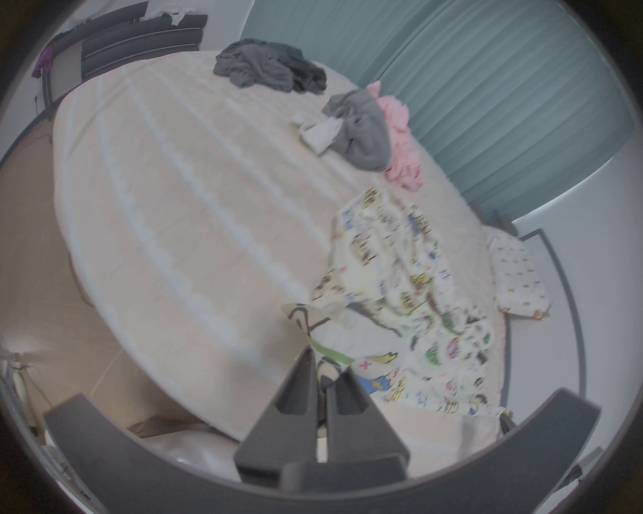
Straight-line distance, point (327, 191) to point (428, 146) in cm?
approx. 146.6 cm
What is the distance between the camera and point (390, 164) in cm?
approx. 37.0 cm
Camera-to-point (199, 324) range in cm?
approx. 12.8 cm
Depth of point (221, 194) from the viewer in cm?
approx. 18.0 cm
In this picture, how far from the camera is point (327, 191) in cm?
approx. 26.8 cm
